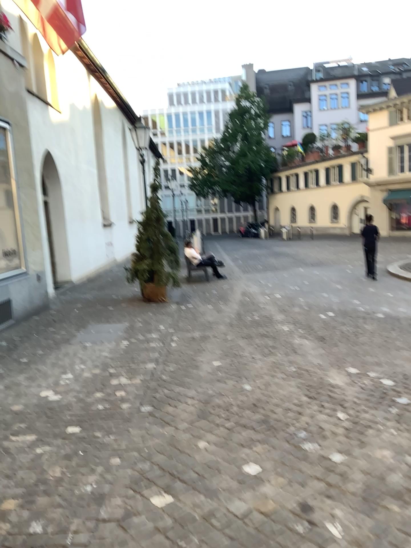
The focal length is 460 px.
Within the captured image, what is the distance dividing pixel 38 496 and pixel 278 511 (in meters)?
1.38

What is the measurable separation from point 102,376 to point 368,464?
306 cm

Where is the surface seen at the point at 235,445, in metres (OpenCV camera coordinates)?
(0.22, 1.24, 3.18)

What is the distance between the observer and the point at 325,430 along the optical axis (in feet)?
10.8

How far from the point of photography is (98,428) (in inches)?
142

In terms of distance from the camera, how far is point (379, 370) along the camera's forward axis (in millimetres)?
4504

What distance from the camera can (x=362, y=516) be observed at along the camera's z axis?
227cm

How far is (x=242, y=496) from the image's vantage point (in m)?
2.53

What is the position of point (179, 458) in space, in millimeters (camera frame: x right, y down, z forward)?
(-165, 1266, 3035)

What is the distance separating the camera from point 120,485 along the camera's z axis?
272cm

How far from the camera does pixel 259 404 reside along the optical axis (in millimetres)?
3904

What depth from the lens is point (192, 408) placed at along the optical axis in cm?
393

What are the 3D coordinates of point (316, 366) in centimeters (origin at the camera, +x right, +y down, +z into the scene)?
(118, 103, 479)

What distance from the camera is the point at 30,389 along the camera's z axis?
15.4ft

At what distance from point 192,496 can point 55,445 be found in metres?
1.30
